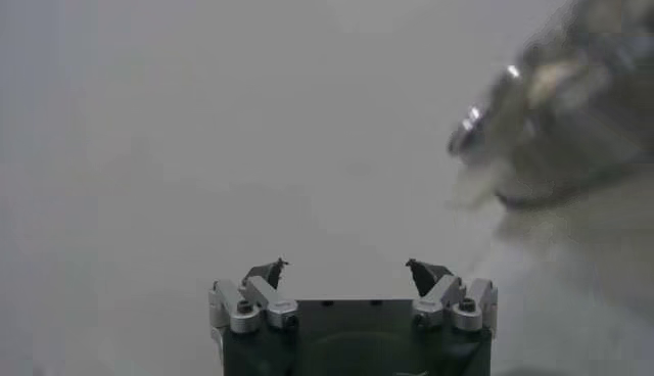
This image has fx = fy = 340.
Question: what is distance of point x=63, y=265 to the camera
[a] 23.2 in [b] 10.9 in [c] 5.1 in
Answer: a

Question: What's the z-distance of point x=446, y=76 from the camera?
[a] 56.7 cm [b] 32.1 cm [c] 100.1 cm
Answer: a

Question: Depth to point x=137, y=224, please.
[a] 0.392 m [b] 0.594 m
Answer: b

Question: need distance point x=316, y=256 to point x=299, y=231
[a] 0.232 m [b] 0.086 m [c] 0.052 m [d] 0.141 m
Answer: c

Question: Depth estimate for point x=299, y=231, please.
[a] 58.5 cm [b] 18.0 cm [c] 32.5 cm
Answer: a

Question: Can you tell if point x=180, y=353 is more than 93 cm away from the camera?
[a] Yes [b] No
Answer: b

